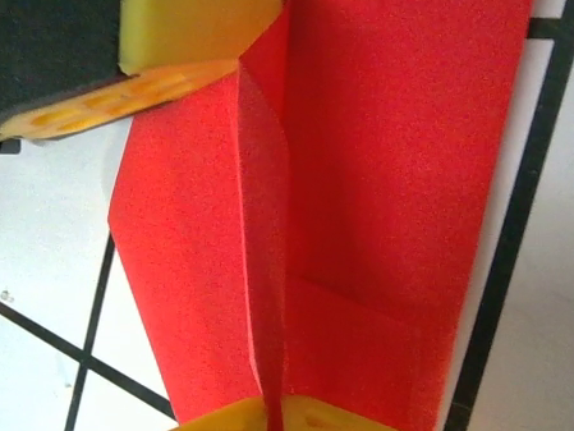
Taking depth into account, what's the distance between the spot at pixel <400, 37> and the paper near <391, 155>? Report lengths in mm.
Approximately 24 millimeters.

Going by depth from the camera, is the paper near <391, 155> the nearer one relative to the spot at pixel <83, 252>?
yep

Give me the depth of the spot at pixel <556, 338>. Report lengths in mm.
Approximately 87 millimeters.

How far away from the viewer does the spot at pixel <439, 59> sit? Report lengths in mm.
It's about 101 millimeters away.

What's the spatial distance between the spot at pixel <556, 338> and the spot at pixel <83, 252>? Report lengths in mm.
Best guess: 123 millimeters.

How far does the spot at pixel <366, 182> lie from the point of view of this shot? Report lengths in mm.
It's about 106 millimeters away.

